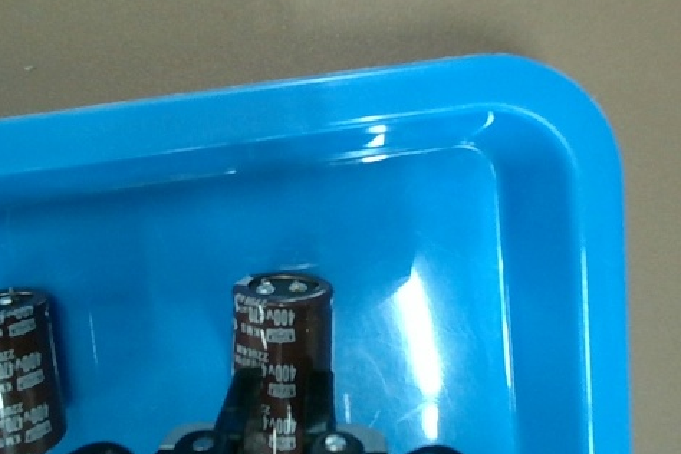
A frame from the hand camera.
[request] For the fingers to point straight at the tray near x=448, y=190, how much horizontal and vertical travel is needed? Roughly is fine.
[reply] You point straight at the tray after moving 2 inches to the right and 3 inches up.
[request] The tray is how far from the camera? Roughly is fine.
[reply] The tray lies at roughly 7 inches from the camera.
